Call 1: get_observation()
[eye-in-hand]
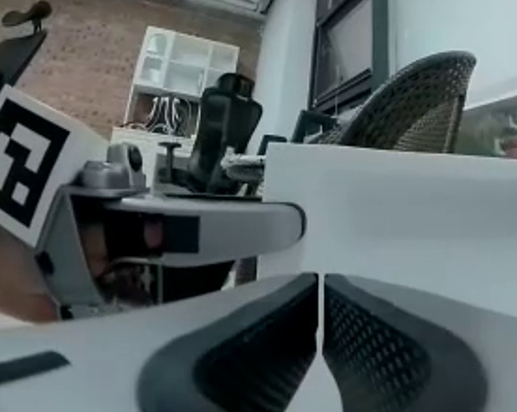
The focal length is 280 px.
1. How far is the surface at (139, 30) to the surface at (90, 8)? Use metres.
0.69 m.
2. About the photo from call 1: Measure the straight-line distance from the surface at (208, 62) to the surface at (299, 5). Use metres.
1.18 m.
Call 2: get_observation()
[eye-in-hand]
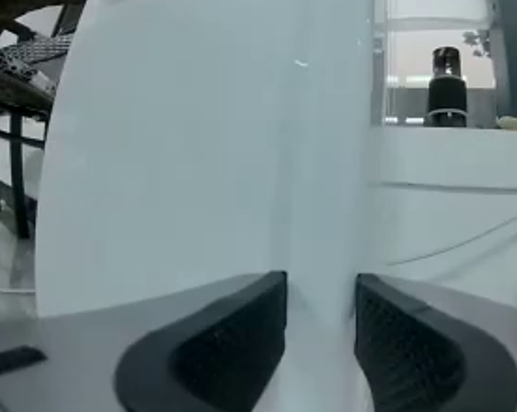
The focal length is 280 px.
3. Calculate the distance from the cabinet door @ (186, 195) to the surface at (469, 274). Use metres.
0.40 m.
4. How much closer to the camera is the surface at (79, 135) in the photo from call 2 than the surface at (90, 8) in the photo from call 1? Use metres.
2.50 m.
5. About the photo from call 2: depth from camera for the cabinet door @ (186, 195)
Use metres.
0.15 m.
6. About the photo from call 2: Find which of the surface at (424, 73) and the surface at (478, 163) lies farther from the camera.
The surface at (424, 73).
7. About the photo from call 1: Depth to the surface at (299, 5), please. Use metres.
2.16 m.
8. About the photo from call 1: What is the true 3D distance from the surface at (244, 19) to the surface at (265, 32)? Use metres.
0.36 m.
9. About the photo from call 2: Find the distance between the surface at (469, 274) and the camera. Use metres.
0.34 m.
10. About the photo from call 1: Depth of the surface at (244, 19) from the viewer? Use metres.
3.14 m.
